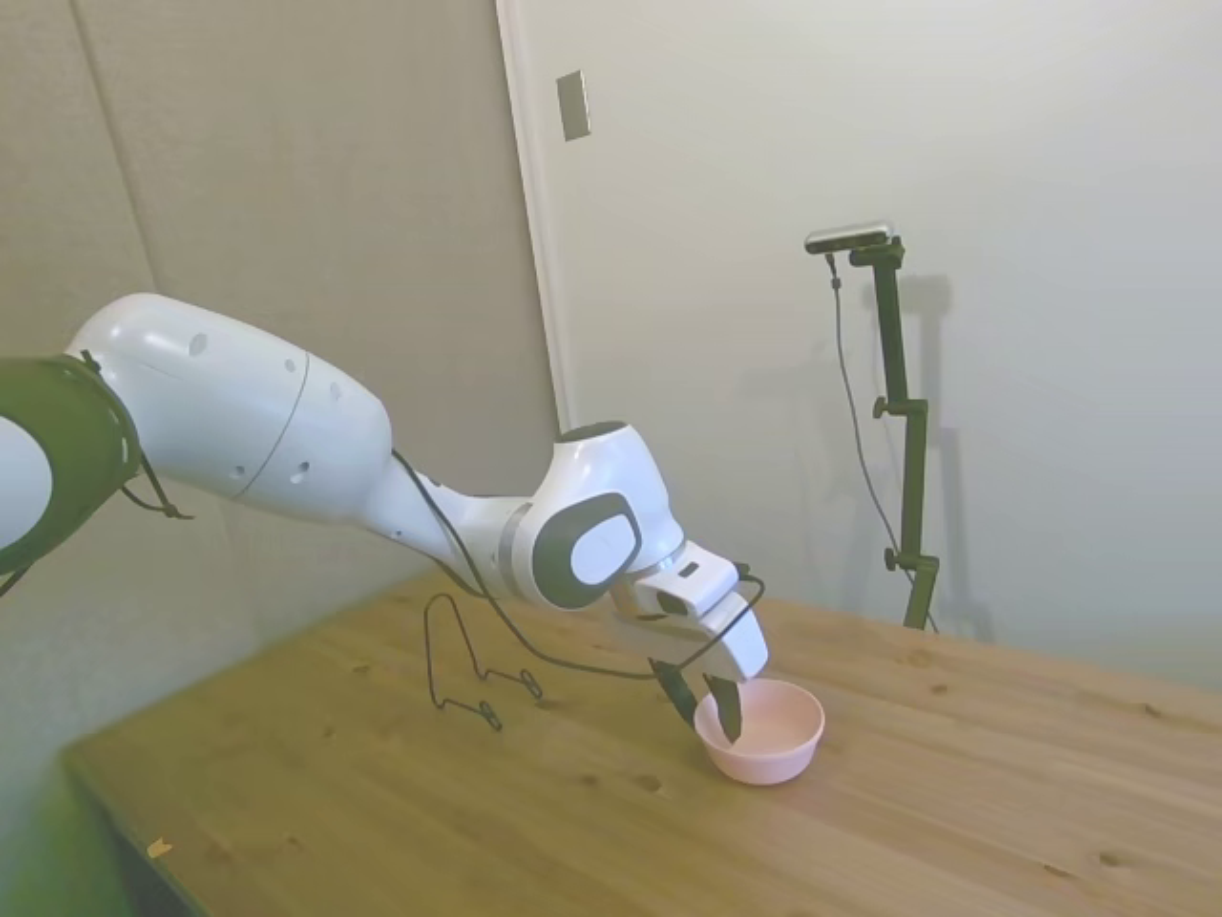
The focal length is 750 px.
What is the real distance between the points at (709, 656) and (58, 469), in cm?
51.5
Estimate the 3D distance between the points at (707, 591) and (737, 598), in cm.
3.6
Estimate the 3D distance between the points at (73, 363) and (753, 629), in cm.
52.9
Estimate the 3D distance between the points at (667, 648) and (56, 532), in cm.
51.6
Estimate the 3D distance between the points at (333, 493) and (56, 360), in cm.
16.3
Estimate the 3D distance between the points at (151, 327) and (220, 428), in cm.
6.5
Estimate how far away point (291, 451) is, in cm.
45.5
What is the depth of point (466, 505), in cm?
68.1
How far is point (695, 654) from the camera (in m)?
0.702
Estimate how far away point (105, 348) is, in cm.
40.8
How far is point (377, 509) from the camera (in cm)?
59.8
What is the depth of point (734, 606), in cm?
66.3
